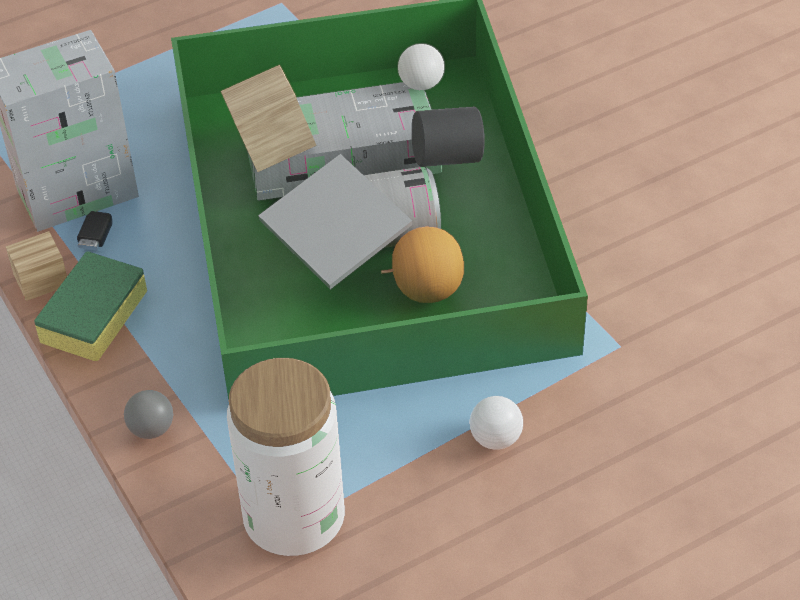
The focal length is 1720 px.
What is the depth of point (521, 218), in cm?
155.9
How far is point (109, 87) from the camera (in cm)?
148.9
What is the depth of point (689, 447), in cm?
138.7
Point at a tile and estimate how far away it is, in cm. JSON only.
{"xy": [335, 221], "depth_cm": 146.8}
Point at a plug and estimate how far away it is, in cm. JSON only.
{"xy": [94, 230], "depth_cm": 155.0}
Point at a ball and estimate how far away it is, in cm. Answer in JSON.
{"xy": [148, 414], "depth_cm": 137.8}
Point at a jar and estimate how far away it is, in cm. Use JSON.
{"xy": [286, 456], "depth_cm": 122.5}
